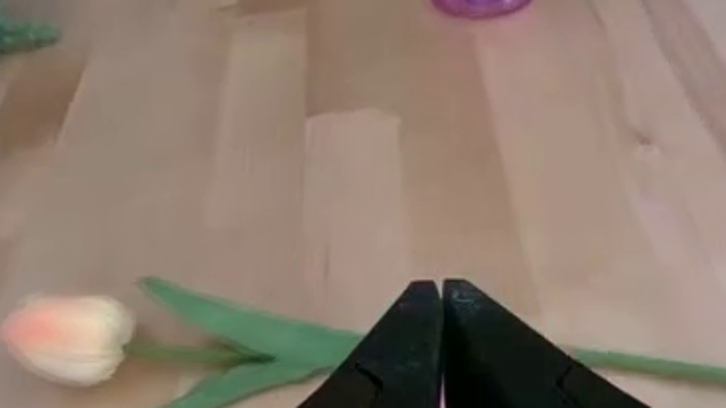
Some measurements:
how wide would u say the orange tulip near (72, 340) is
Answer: roughly 3.3 cm
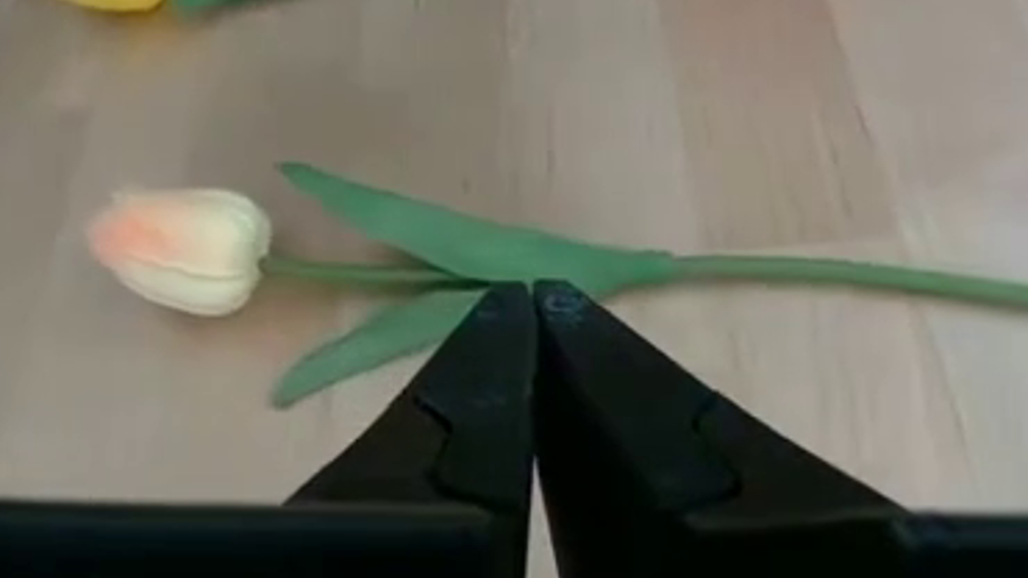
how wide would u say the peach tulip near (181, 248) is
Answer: roughly 3.1 cm
